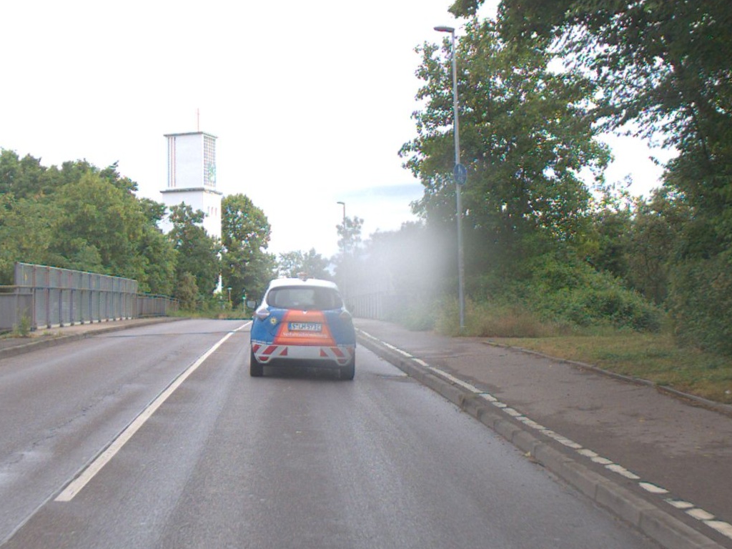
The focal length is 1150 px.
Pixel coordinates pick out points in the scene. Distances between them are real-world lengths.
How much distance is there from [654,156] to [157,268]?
52.9m

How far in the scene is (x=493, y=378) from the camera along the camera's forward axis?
1695cm

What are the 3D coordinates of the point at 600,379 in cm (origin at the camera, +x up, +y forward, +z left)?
(-138, 1602, -322)

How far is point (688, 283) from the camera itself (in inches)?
732

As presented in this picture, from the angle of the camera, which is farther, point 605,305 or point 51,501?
point 605,305

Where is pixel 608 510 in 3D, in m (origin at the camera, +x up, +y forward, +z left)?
(-1.54, 7.96, -1.65)

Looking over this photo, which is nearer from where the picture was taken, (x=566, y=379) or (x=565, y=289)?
(x=566, y=379)

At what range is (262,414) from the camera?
13097mm

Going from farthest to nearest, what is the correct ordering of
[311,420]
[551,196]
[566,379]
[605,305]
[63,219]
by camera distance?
[63,219]
[551,196]
[605,305]
[566,379]
[311,420]

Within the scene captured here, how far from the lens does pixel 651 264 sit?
1876 inches

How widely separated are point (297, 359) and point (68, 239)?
46.0 metres

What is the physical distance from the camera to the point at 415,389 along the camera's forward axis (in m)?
16.9

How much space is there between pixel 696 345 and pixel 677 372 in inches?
141

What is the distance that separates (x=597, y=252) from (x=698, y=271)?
29.9 m

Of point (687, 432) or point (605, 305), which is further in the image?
point (605, 305)

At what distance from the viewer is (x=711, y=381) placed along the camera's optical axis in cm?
1401

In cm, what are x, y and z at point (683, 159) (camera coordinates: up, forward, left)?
(188, 2013, -543)

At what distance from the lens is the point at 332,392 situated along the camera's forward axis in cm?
1589

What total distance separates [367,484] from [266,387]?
27.3 ft

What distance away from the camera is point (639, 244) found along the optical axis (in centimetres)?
4630

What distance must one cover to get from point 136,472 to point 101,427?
2770 millimetres

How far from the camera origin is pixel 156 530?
22.8 ft

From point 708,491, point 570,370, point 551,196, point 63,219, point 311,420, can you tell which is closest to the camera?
point 708,491
